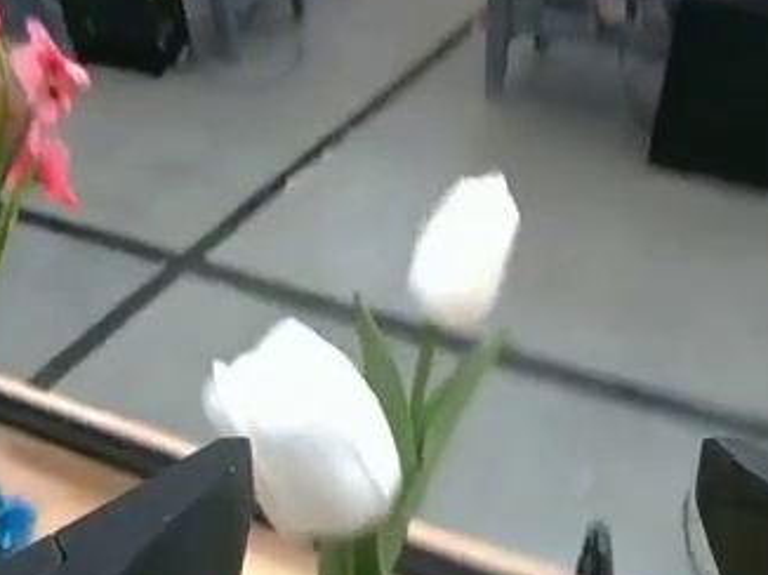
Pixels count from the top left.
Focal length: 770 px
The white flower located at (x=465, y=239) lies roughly 0.120 metres from the fingertips.
